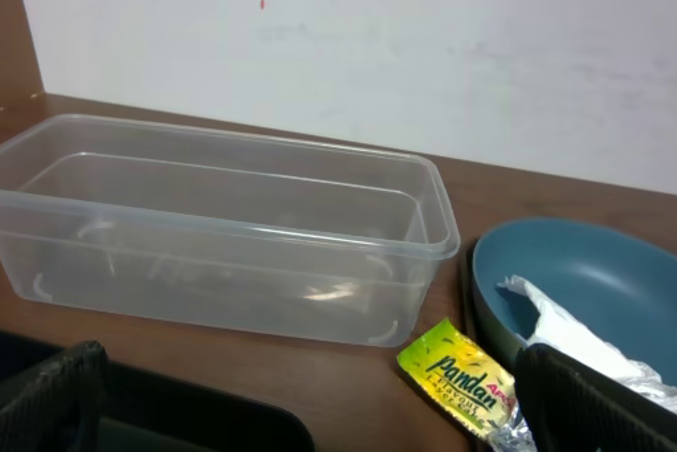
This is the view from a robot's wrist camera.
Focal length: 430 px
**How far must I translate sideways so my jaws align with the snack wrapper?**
3.4in to the right, more or less.

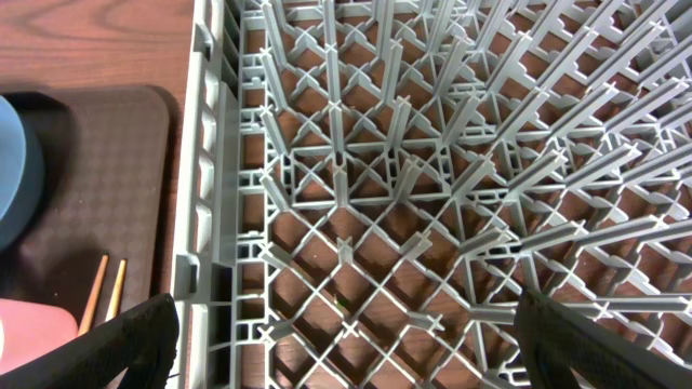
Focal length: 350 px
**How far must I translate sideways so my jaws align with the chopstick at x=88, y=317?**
8.8in to the left, more or less.

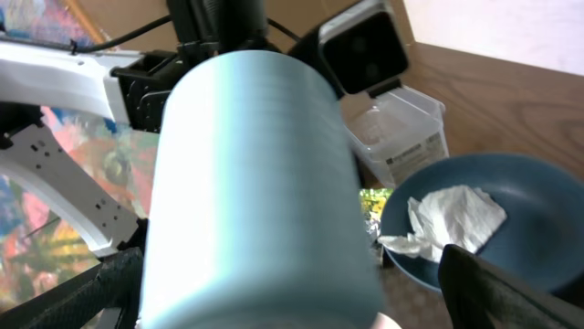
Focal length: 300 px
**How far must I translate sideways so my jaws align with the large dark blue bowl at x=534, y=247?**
10.0in to the right, more or less.

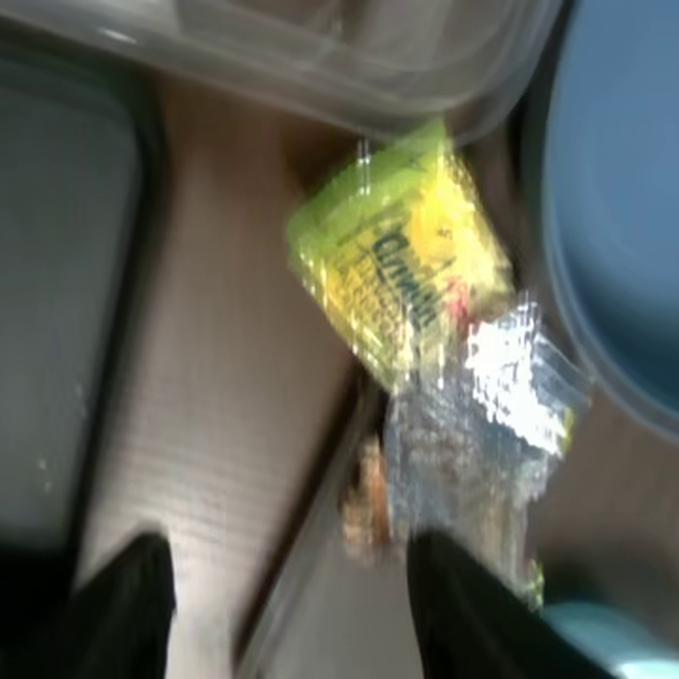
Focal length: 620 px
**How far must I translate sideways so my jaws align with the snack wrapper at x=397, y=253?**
1.3in to the right, more or less.

